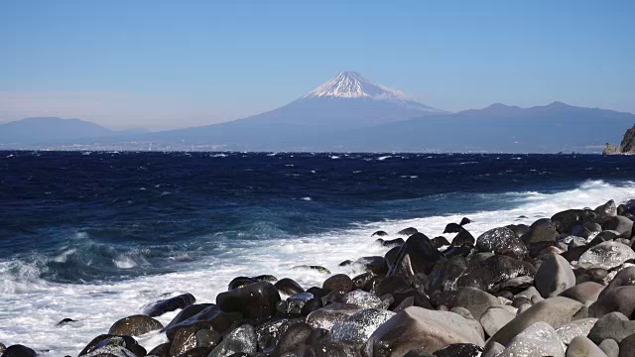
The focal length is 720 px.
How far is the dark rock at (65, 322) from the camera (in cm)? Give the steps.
Opposite edges: (55, 325), (76, 319)
Actual span ≈ 35.8 cm
Apparent span = sqrt((76 - 55)^2 + (325 - 319)^2) = 22 px
Depth = focal length * actual span / apparent span = 720 * 35.8 / 22 = 1171.6 cm
